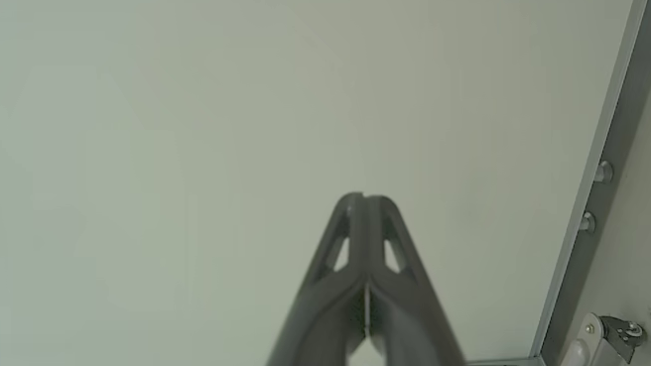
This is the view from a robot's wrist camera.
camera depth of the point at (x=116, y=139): 67.3 centimeters
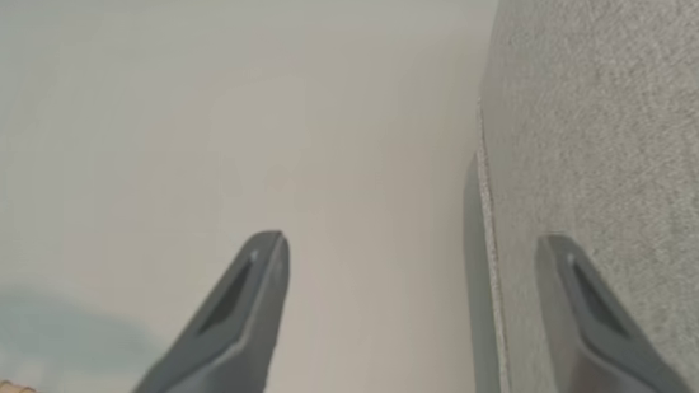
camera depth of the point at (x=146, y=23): 54.7 centimeters
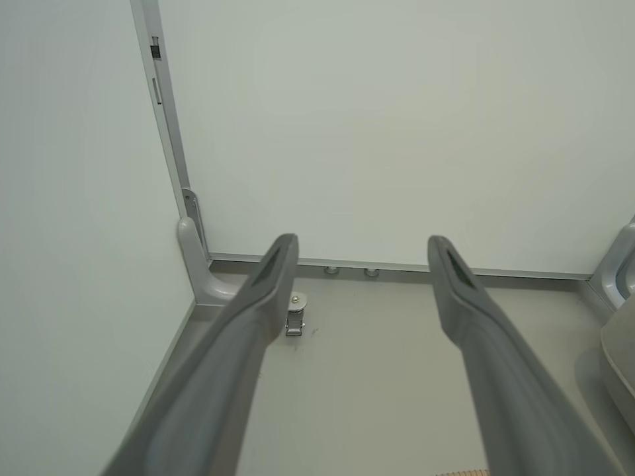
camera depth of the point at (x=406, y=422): 53.9 centimeters
